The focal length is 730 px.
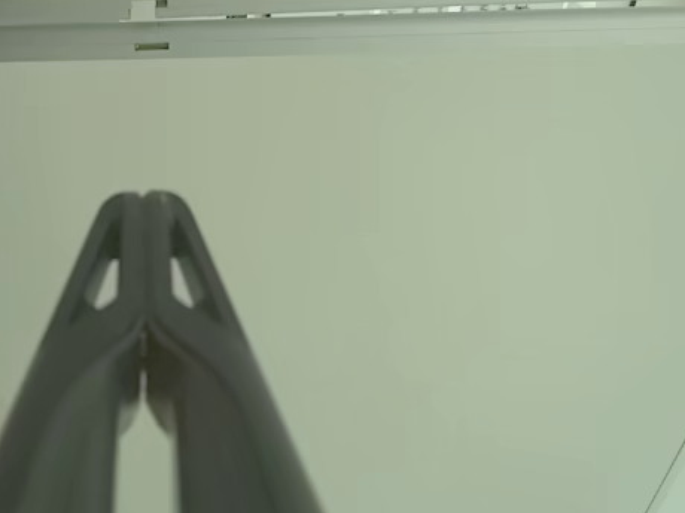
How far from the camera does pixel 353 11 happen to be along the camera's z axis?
0.718 metres

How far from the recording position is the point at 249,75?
742 millimetres

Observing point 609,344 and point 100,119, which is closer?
point 100,119

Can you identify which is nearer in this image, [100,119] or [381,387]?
[100,119]

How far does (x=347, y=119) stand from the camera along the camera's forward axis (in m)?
0.794

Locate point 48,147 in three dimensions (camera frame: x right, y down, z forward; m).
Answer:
(-0.314, -0.118, 0.748)

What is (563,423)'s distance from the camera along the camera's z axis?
1166 mm

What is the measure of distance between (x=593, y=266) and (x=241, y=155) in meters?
0.445

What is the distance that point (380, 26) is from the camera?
2.404 ft

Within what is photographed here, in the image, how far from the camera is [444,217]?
0.899m

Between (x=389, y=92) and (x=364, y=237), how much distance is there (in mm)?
189

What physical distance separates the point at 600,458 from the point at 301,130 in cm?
72.2

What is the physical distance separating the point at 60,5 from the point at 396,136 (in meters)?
0.379

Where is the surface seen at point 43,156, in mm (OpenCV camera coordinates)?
(-321, -109, 754)

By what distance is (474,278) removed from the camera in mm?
967

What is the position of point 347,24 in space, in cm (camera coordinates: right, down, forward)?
(0.8, -22.8, 72.5)

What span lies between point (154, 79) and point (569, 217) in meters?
0.496

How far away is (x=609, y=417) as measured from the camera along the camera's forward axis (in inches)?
45.92

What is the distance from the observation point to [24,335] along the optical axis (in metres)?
0.906

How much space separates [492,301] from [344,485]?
15.94 inches
